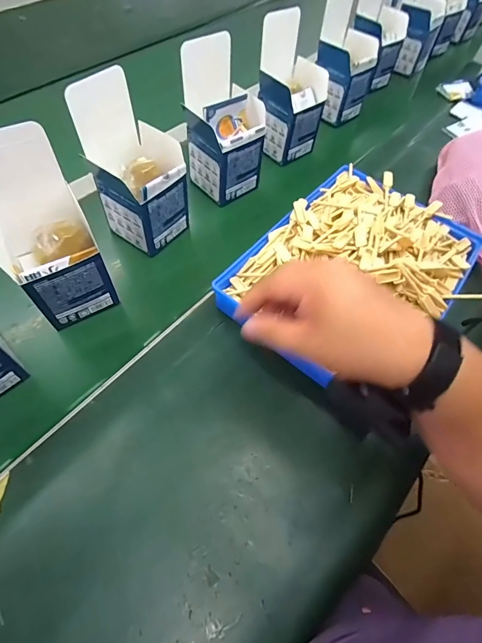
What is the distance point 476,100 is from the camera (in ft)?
2.415

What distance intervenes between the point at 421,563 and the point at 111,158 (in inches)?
26.97

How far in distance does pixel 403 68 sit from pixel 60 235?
0.900 meters

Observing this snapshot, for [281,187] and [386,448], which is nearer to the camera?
[386,448]

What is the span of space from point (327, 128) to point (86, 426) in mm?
682

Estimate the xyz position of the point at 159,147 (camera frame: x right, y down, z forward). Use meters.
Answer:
(-0.103, -0.221, 0.447)

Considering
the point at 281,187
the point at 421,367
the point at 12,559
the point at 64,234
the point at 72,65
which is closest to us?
the point at 421,367

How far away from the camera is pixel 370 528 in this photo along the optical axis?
1.128 ft

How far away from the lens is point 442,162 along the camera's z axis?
0.602m

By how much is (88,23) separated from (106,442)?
1041 millimetres

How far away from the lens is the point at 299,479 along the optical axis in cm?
35.2

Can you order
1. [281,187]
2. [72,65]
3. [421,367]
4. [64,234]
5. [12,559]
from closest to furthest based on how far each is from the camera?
[421,367] < [12,559] < [64,234] < [281,187] < [72,65]

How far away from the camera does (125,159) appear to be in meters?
0.435

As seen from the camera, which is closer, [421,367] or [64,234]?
[421,367]

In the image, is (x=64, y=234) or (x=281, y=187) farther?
(x=281, y=187)

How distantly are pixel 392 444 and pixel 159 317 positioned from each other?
1.363ft

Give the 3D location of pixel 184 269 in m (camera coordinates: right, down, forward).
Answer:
(-0.099, -0.092, 0.616)

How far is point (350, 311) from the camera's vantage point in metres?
0.249

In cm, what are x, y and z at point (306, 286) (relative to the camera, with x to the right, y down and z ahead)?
(4.8, -2.6, 25.9)

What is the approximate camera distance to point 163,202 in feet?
1.436

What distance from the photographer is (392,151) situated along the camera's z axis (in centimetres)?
65.2

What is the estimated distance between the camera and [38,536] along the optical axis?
0.318 meters

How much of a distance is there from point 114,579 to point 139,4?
1248mm
